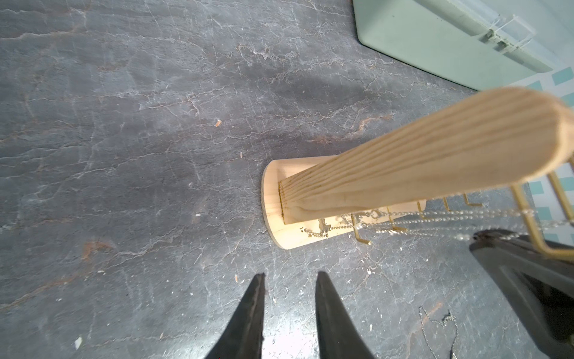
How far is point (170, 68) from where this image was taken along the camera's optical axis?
0.667 feet

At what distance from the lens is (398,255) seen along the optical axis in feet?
0.883

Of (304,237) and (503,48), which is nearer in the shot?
(304,237)

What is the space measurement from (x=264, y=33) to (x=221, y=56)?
72 millimetres

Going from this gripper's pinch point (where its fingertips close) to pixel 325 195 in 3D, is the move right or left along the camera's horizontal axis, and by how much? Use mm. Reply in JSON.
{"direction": "right", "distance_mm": 24}

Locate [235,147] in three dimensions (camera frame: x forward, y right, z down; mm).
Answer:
(213, -57, -26)

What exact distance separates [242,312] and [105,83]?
21.9 centimetres

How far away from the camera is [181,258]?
17.2 cm

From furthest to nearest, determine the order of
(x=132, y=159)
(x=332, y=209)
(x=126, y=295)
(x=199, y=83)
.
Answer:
(x=199, y=83) → (x=132, y=159) → (x=126, y=295) → (x=332, y=209)

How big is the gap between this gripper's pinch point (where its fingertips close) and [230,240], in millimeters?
111

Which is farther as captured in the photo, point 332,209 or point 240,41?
point 240,41

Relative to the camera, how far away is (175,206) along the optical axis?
17.9 cm

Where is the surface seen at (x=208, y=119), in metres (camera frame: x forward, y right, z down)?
(0.207, -0.083, -0.053)

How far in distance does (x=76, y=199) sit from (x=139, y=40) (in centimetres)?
14.9

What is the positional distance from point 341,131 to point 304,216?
15.4 centimetres

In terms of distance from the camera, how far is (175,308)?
0.163 m

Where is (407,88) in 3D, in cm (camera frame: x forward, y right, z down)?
(36.3, 21.3, -14.5)

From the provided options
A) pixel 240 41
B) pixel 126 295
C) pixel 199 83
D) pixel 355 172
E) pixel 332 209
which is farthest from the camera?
pixel 240 41

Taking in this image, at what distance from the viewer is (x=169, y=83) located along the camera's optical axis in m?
0.200

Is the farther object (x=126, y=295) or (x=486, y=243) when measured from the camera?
(x=126, y=295)

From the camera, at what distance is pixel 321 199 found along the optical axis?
0.141 m

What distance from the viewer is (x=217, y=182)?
0.649 ft

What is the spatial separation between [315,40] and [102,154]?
0.289 m

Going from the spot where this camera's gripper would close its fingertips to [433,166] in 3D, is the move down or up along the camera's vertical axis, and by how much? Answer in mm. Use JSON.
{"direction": "up", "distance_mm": 53}

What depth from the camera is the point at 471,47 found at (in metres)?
0.330

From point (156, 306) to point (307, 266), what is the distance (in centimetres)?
13.7

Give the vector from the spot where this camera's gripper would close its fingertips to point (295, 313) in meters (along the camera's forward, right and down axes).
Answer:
(0.104, 0.006, 0.079)
